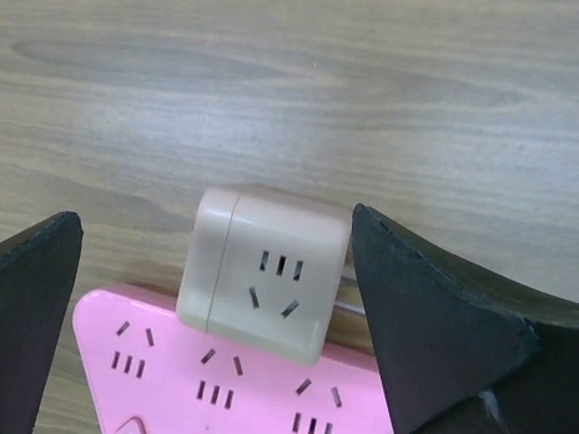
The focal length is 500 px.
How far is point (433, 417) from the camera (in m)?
0.090
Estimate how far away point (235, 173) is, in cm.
24.2
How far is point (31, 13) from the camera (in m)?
0.275
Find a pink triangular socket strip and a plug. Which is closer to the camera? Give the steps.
Pink triangular socket strip: at (175, 388), depth ≈ 21.1 cm
Plug: at (267, 255), depth ≈ 18.0 cm
Comparison: 18.0 < 21.1
Closer to the camera: plug
